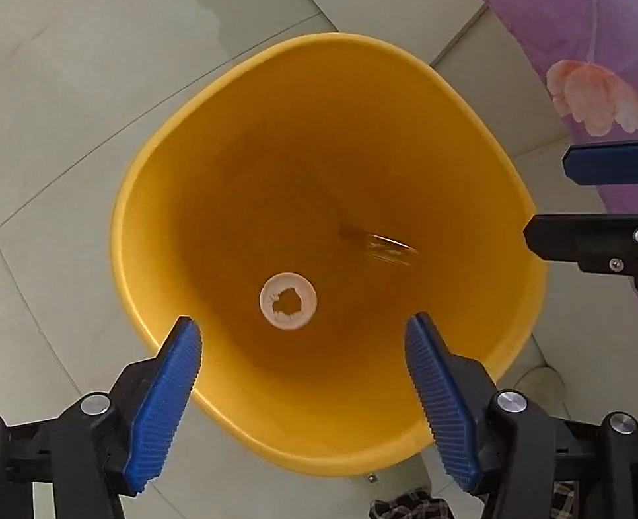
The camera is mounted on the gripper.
How much distance separates the camera from the yellow bin located at (240,103) in inches? -> Roughly 8.5 in
How much distance separates the camera from the spot at pixel (549,278) in inches? -> Roughly 20.0 in
How much distance separates the camera from the spot at pixel (399,139) in inches? -> Roughly 11.0 in
How much distance separates the camera from the spot at pixel (621,90) in inches? -> Roughly 7.4 in
How much distance separates the camera from the spot at pixel (127,154) in inches? -> Roughly 21.1 in
How much distance separates the camera from the spot at pixel (498,338) in inches? -> Roughly 8.4 in
What depth would a depth sensor at the camera report for the spot at pixel (174,352) in inches? -> Roughly 3.9 in
